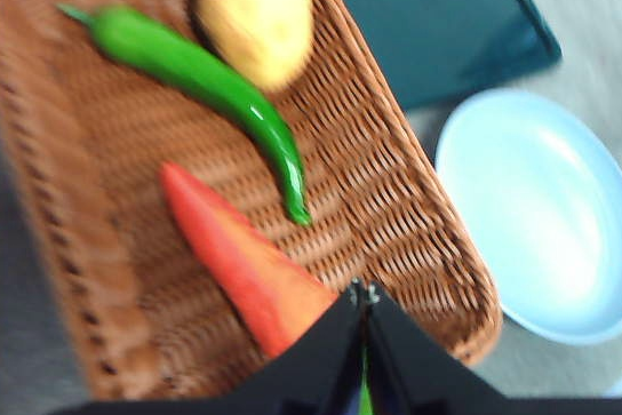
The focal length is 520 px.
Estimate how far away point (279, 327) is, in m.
0.23
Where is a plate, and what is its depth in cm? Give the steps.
Position in the image: (542, 196)
Edges: (490, 90), (610, 337)
Apparent span = sqrt((610 - 490)**2 + (337 - 90)**2) = 275 px
Actual span ~ 21.6 cm
Depth = focal length * actual span / apparent span = 520 * 21.6 / 275 = 40.8 cm
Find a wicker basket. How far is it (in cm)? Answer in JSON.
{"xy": [89, 127], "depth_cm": 27.9}
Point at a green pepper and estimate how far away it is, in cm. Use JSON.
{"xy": [128, 36], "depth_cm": 28.2}
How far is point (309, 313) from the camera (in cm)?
23.2
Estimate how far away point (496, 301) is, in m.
0.29
